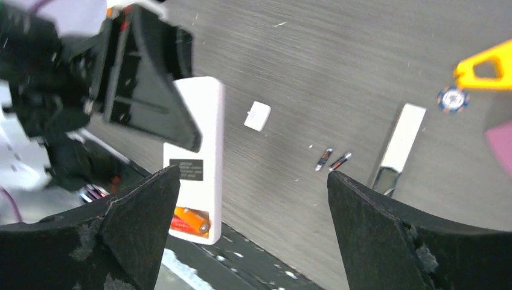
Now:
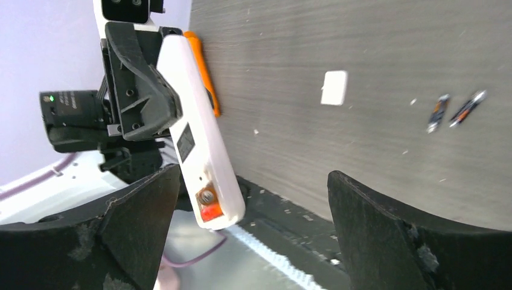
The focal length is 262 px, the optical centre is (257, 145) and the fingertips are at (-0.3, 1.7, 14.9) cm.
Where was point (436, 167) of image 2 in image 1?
[313, 195]
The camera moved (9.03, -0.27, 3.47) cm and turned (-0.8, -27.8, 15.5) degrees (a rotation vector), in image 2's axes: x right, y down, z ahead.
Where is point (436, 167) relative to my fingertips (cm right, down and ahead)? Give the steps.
Match in image 1: (313, 195)
Lens distortion: small
Without the rotation = (313, 195) rotated by (0.8, 27.8, -15.5) degrees = (490, 163)
Shift in x = 490 − 436 = 54 px
Pixels from centre = 490 − 257 = 233 px
Depth = (focal length × move right − pixels from centre × move ahead) ÷ shift = (262 × 9.03 − 233 × 3.47) ÷ 54 = (2365.86 − 808.51) ÷ 54 = 1557.35 ÷ 54 = 28.8 cm
Right of the camera ≈ 19.9 cm
Down from the camera ≈ 2.4 cm
Offset = (right, down, depth) − fingertips = (19.9, 2.4, 28.8) − (-0.3, 1.7, 14.9) = (20.2, 0.7, 13.9) cm
Between the fingers? no
